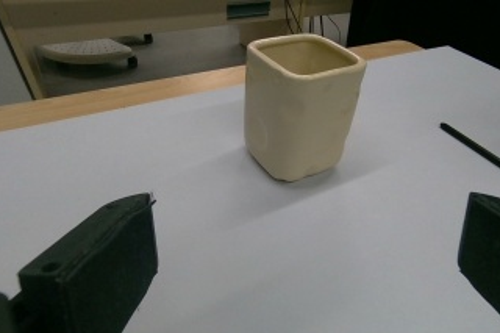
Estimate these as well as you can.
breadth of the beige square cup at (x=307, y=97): 10 centimeters.
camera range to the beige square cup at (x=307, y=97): 26 centimeters.
